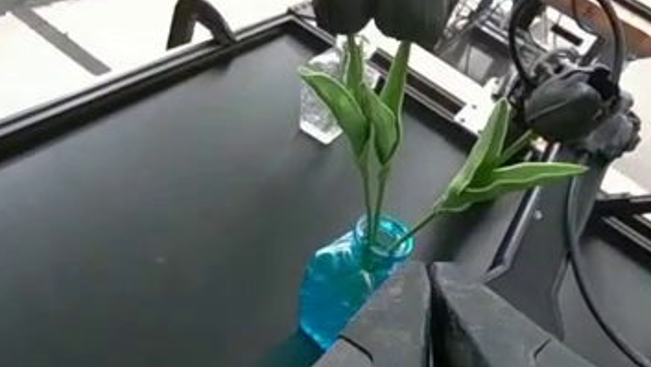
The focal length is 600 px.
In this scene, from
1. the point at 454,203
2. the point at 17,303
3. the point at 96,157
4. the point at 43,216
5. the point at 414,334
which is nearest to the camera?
the point at 414,334

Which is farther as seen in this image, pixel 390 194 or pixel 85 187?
pixel 390 194

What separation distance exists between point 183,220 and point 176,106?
0.171 meters

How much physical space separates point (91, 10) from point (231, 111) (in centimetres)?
185.8

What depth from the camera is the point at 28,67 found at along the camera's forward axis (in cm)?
197.2

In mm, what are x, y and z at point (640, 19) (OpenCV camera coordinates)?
(881, -459, 1594)

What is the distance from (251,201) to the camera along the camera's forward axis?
615mm

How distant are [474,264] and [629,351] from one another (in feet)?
0.604

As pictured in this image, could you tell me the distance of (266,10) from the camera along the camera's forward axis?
2726 mm

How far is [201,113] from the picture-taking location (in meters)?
0.692

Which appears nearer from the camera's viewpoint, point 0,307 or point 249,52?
point 0,307

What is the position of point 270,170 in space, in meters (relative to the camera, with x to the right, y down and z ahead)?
(-0.058, -0.014, 0.655)

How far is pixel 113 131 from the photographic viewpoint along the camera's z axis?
2.063ft

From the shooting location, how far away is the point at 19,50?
6.630ft

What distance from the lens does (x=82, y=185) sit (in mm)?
566

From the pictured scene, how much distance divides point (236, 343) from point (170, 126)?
273 millimetres

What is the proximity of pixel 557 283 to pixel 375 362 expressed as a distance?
1.076 ft

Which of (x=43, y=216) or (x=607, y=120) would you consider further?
(x=43, y=216)

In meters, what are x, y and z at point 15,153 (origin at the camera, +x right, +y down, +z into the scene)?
(-0.281, -0.027, 0.570)

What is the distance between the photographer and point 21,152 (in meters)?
0.574

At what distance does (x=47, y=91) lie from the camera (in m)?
1.911

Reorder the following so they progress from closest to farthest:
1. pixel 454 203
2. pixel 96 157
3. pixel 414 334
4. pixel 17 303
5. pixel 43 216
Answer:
pixel 414 334, pixel 454 203, pixel 17 303, pixel 43 216, pixel 96 157

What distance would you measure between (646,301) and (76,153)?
64.8cm
